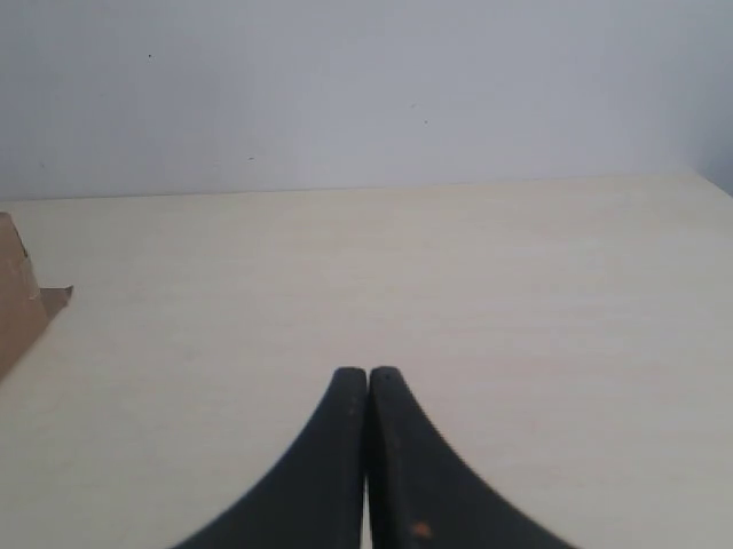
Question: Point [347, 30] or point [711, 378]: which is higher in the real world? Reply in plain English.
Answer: It's point [347, 30].

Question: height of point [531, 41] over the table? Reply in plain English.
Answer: It's 0.167 metres up.

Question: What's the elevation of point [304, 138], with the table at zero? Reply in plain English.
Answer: Its height is 0.066 metres.

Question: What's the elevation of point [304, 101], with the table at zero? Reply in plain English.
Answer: Its height is 0.110 metres.

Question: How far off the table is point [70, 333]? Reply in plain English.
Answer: It's 0.000 metres up.

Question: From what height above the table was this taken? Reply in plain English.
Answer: The camera is at 0.286 metres.

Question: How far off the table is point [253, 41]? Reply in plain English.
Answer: Its height is 0.175 metres.

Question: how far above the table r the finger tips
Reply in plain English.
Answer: The tips are 0.197 metres up.

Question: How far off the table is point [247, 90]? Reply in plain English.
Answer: It's 0.124 metres up.

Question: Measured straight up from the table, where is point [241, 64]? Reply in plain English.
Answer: Its height is 0.151 metres.

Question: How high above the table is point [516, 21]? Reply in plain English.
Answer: It's 0.188 metres up.

